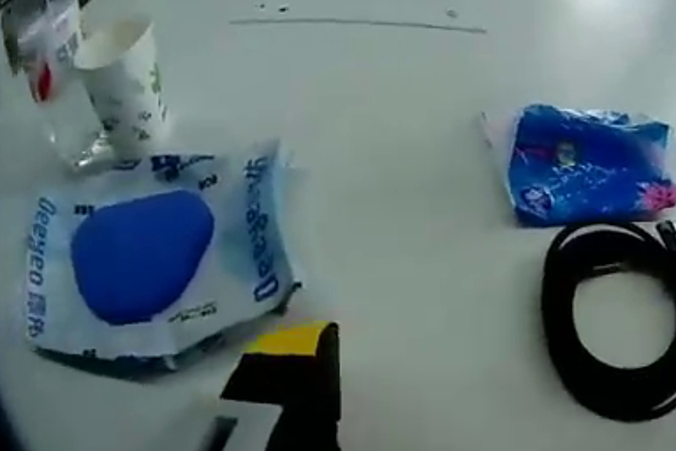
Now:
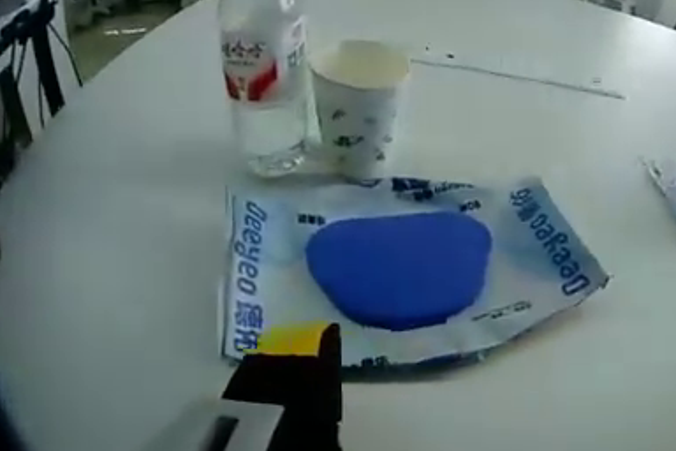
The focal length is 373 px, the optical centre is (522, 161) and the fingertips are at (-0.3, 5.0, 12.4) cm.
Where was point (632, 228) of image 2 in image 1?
[442, 195]
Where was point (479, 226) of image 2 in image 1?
[204, 206]
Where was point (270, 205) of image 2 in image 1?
[59, 198]
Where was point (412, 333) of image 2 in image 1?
[121, 329]
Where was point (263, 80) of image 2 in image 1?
[44, 80]
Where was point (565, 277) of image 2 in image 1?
[262, 276]
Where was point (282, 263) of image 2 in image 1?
[59, 255]
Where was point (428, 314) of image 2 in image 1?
[134, 309]
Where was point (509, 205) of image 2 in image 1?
[242, 178]
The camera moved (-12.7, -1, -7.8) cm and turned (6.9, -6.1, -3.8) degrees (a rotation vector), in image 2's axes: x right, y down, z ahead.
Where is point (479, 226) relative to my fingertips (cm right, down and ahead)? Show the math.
In image 1: (204, 206)
Lens distortion: too large to triangulate
Estimated depth ~ 23.2 cm
Right of the camera = (x - centre x) * depth / focal length = (479 - 522) * 23.2 / 373 = -2.7 cm
Down from the camera = (y - centre y) * depth / focal length = (226 - 161) * 23.2 / 373 = 4.0 cm
From the fingertips = (right, down, depth) - fingertips = (-2.7, 4.0, 23.2) - (-0.3, 5.0, 12.4) = (-2.4, -1.0, 10.8) cm
Would the fingertips close on that exact spot? no
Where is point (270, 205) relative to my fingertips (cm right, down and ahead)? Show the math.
In image 1: (59, 198)
Lens distortion: too large to triangulate
Estimated depth ~ 19.0 cm
Right of the camera ~ -15.5 cm
Down from the camera ~ 2.7 cm
From the fingertips = (right, down, depth) - fingertips = (-15.5, 2.7, 19.0) - (-0.3, 5.0, 12.4) = (-15.2, -2.3, 6.6) cm
Would the fingertips close on that exact spot? no
